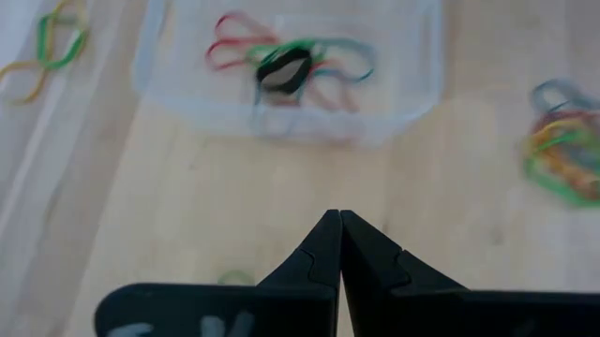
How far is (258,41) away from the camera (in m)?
0.281

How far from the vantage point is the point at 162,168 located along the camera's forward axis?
26.3 cm

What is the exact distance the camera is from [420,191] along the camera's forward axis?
0.244m

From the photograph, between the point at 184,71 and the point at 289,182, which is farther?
the point at 184,71

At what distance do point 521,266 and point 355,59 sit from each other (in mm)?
213

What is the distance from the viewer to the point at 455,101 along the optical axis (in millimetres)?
259

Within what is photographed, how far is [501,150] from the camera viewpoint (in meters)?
0.247

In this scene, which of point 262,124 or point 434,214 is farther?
point 262,124

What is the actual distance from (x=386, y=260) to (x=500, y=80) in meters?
0.265

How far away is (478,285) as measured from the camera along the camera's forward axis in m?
0.226

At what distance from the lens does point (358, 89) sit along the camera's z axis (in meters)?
0.265

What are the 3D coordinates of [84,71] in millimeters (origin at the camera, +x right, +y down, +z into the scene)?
(-211, -97, 291)

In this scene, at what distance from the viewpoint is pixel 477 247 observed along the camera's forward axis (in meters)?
0.232

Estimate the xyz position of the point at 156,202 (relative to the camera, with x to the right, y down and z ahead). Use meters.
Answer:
(-0.125, 0.026, 0.257)

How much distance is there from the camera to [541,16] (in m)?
0.272

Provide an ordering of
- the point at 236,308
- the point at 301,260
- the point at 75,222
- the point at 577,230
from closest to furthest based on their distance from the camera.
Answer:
the point at 236,308, the point at 301,260, the point at 577,230, the point at 75,222

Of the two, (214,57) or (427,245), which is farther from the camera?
(214,57)

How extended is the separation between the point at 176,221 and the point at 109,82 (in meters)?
0.153

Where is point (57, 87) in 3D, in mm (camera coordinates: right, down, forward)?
(-236, -81, 289)

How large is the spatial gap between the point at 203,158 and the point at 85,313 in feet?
0.506

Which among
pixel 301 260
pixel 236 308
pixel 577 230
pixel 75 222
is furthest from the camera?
pixel 75 222

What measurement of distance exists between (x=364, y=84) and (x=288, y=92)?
67 millimetres

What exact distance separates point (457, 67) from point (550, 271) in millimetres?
178
